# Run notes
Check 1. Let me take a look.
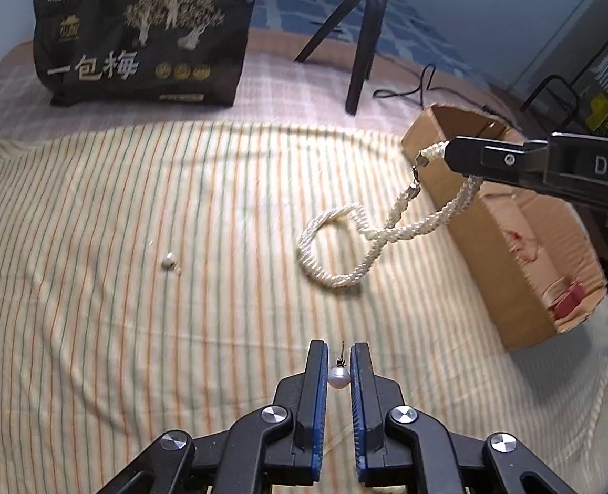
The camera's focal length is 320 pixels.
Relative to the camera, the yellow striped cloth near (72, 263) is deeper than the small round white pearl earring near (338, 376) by 83 mm.
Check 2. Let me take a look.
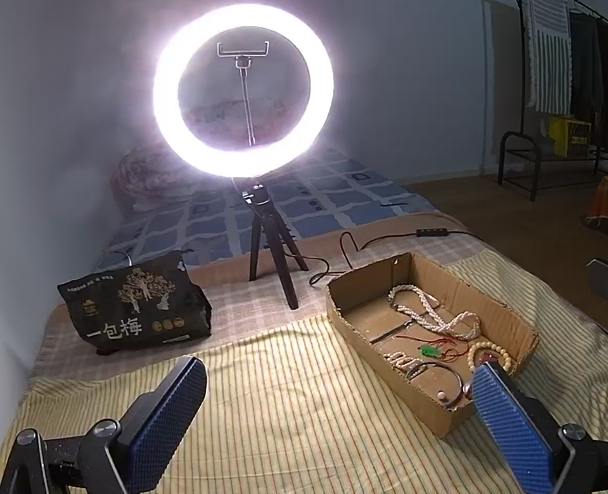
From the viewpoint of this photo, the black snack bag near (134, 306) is 451 mm away.
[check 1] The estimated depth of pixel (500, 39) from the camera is 1416 mm.
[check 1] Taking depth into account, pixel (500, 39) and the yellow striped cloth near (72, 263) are 2238 mm apart.
